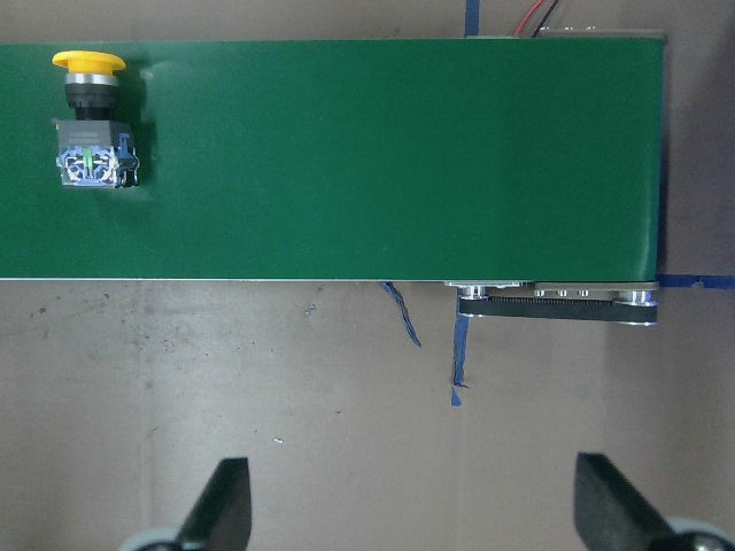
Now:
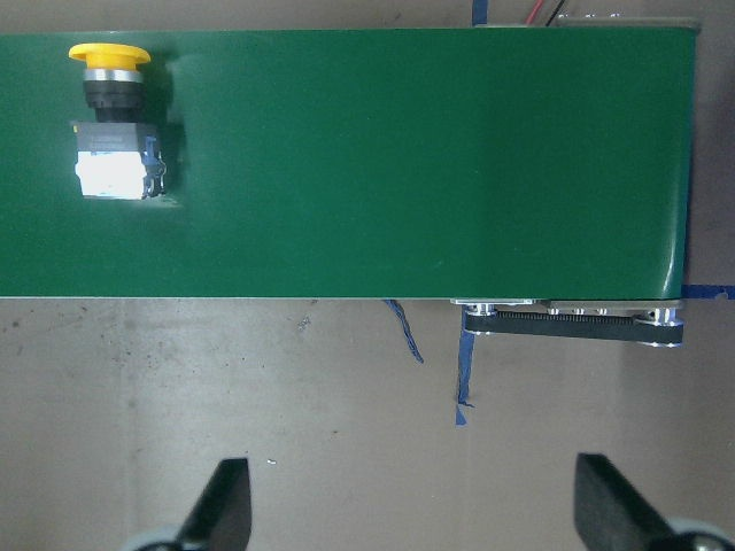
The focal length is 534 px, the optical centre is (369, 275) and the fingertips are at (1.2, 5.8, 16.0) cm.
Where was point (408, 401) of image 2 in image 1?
[406, 382]
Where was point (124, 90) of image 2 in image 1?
[100, 91]
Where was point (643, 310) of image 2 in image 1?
[621, 291]
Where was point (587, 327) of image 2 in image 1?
[572, 310]
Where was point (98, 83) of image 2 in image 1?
[77, 85]
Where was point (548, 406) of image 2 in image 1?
[538, 388]
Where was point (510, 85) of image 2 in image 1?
[499, 89]
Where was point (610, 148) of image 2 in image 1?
[589, 148]
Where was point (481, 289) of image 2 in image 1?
[473, 271]
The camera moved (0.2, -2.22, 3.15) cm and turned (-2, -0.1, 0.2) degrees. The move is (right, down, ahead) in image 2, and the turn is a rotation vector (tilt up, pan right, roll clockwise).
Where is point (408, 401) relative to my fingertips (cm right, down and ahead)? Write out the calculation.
In image 1: (406, 382)
Lens distortion: small
Corrected for the turn = (406, 382) rotated by (2, 0.1, -0.2) degrees = (407, 363)
Disparity in y = 363 - 401 = -38 px
Pixels from centre = 363 - 275 = 88 px
Depth = (focal length * move down - pixels from centre * move ahead) / disparity = (534 * (-2.22) - 88 * 3.15) / (-38) = (-1185.48 - 277.2) / (-38) = -1462.68 / (-38) = 38.5 cm
Right of the camera = (x - centre x) * depth / focal length = (408 - 369) * 38.5 / 534 = 2.8 cm
Down from the camera = (y - centre y) * depth / focal length = (401 - 275) * 38.5 / 534 = 9.1 cm
Offset = (right, down, depth) - fingertips = (2.8, 9.1, 38.5) - (1.2, 5.8, 16.0) = (1.6, 3.3, 22.5) cm
Between the fingers? no
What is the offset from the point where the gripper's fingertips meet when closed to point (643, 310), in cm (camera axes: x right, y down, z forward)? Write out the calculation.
In image 1: (621, 291)
Lens distortion: small
Corrected for the turn = (621, 291) rotated by (2, 0.1, -0.2) degrees = (622, 271)
Disparity in y = 271 - 310 = -39 px
Pixels from centre = 271 - 275 = -4 px
Depth = (focal length * move down - pixels from centre * move ahead) / disparity = (534 * (-2.22) - (-4) * 3.15) / (-39) = (-1185.48 - (-12.6)) / (-39) = -1172.88 / (-39) = 30.1 cm
Right of the camera = (x - centre x) * depth / focal length = (643 - 369) * 30.1 / 534 = 15.4 cm
Down from the camera = (y - centre y) * depth / focal length = (310 - 275) * 30.1 / 534 = 2.0 cm
Offset = (right, down, depth) - fingertips = (15.4, 2.0, 30.1) - (1.2, 5.8, 16.0) = (14.2, -3.8, 14.1) cm
Between the fingers? no
